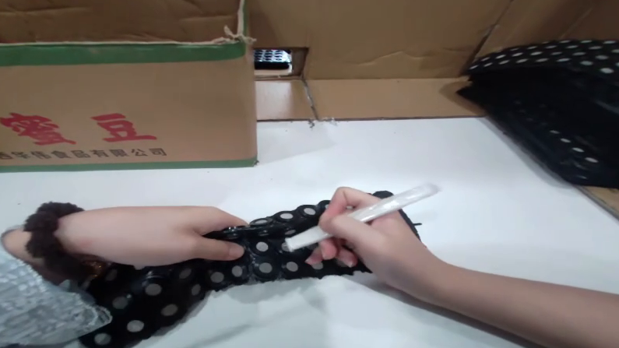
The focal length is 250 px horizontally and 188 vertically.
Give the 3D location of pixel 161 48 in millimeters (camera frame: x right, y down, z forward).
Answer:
(-102, -113, 168)

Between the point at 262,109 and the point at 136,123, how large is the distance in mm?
208

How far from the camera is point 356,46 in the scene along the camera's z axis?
1.543ft

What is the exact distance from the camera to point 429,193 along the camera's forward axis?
0.176 m

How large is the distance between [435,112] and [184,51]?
399mm

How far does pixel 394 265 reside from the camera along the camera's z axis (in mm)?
154

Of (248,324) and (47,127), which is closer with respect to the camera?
(248,324)

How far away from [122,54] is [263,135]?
0.209m

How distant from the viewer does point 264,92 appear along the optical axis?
0.462m

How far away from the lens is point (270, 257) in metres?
0.189

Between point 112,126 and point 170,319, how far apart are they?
22.6 cm

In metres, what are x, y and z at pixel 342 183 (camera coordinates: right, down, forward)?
(0.037, 0.016, 0.294)

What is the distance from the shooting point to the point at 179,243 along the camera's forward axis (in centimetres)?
13.4

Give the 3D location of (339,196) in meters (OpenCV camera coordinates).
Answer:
(0.024, 0.025, 0.205)

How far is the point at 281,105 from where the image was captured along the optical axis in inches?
16.93

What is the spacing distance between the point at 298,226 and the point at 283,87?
0.390 meters

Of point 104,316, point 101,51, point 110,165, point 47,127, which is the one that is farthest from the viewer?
point 110,165

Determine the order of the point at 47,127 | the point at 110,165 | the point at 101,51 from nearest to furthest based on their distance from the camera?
the point at 101,51, the point at 47,127, the point at 110,165

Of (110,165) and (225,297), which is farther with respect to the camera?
(110,165)

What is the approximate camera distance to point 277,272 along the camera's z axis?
0.591 feet

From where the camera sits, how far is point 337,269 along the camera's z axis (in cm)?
20.1

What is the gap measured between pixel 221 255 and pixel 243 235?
2.5 cm
